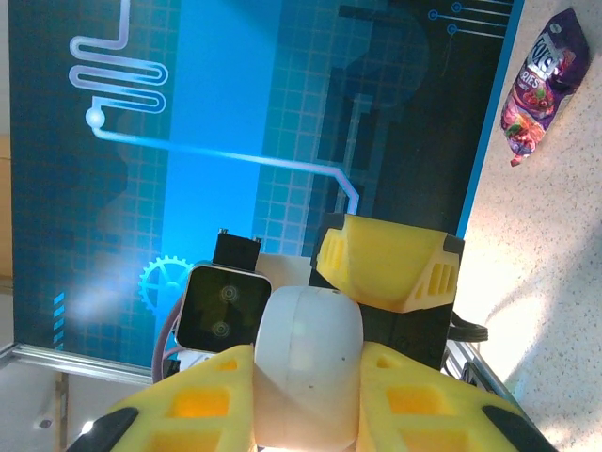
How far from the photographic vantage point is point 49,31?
715mm

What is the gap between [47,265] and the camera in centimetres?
82.1

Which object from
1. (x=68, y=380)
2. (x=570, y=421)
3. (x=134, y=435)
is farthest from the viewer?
(x=68, y=380)

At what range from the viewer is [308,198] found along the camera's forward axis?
2.458 feet

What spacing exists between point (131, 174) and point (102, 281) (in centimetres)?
25.3

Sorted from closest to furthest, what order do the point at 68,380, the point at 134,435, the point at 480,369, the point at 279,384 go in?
the point at 134,435
the point at 279,384
the point at 480,369
the point at 68,380

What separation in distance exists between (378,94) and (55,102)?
25.54 inches

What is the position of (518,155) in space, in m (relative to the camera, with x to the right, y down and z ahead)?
(0.289, -0.099, 0.488)

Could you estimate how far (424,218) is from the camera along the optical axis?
74.4 centimetres

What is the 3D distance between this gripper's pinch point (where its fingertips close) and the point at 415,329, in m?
0.09

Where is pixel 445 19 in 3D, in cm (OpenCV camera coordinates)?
(26.2, -38.6, 66.9)

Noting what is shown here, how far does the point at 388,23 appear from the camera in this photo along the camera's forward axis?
0.68m

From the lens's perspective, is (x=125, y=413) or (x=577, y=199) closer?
(x=125, y=413)

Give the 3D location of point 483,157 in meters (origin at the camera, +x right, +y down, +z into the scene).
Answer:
(0.337, -0.134, 0.683)

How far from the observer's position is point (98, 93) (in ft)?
2.41

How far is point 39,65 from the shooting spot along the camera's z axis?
73.0cm

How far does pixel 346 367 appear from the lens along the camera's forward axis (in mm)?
78

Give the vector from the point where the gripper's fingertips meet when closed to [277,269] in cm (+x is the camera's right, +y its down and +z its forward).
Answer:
(-1.5, -1.3, 10.5)

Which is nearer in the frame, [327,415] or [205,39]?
[327,415]

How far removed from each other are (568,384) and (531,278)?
5.14 inches

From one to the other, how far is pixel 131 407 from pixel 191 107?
0.74 meters

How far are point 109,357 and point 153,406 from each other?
0.94 m

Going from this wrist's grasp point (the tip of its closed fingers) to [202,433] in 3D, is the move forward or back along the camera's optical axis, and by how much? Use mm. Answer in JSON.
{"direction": "back", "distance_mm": 36}

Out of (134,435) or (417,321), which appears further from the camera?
(417,321)

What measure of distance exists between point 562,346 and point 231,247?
14.87 inches

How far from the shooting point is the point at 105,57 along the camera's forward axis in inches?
28.30

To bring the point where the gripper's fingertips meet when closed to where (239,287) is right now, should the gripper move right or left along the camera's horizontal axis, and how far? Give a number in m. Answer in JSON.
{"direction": "left", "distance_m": 0.032}
